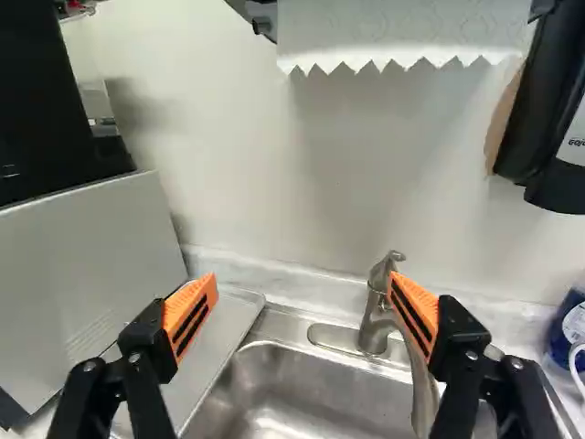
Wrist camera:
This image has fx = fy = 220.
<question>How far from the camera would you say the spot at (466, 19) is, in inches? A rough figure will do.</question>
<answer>Roughly 6 inches.</answer>
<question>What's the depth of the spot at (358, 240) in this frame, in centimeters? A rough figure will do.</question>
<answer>47 centimeters.</answer>
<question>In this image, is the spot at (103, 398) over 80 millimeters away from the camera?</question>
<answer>yes</answer>
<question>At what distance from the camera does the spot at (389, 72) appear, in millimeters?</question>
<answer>334 millimeters.</answer>
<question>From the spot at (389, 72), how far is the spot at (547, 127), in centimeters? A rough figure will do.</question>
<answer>Approximately 21 centimeters.</answer>
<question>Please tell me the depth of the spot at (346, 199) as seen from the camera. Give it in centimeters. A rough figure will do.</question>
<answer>I'd say 44 centimeters.</answer>
